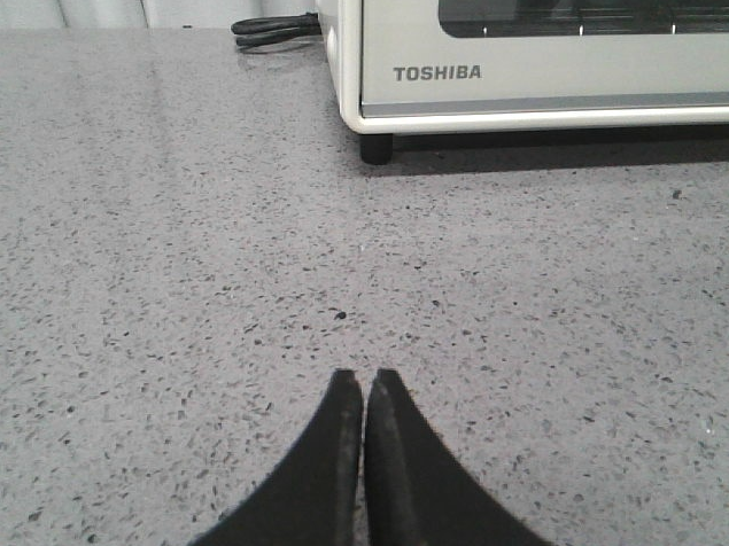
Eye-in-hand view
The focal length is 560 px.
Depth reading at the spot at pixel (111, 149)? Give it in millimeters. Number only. 307
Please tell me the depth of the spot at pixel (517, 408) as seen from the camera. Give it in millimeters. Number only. 165
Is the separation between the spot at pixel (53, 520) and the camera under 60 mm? no
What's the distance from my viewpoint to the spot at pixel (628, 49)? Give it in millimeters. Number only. 251
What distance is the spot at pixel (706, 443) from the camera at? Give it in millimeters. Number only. 154
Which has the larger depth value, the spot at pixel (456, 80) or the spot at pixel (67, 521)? spot at pixel (456, 80)
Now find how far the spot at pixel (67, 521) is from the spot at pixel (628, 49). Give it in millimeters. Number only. 272
